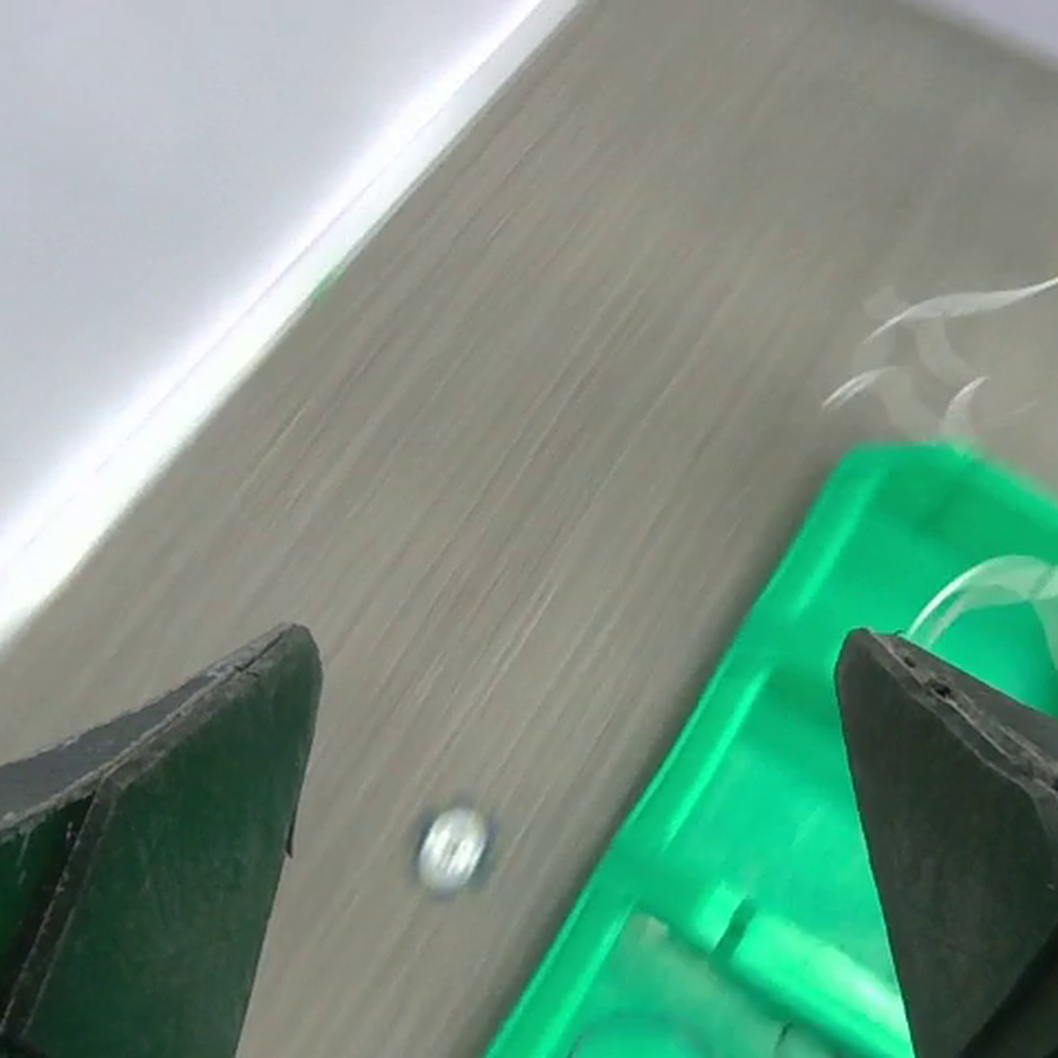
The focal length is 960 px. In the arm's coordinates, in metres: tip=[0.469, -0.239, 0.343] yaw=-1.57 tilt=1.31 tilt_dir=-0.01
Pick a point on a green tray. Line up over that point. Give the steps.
Green tray: at (717, 957)
Where the gripper would land: (575, 866)
Offset right in the image ≈ 0.054 m
Offset up in the image ≈ -0.040 m
Image right, in the arm's axes = (cos(yaw), sin(yaw)) = (cos(-1.57), sin(-1.57)) = (0.001, -1.000)
Image up, in the arm's axes = (-sin(yaw), cos(yaw)) = (1.000, 0.001)
Move = offset right × image right + offset up × image up = 0.054 × (0.001, -1.000) + (-0.040) × (1.000, 0.001) = (-0.040, -0.054) m
Goal = tip + move = (0.469, -0.239) + (-0.040, -0.054) = (0.429, -0.293) m
Distance to move = √((-0.040)² + (-0.054)²) = 0.067 m
Lined up already (within 0.02 m)? 0.067 ≥ 0.02, so no
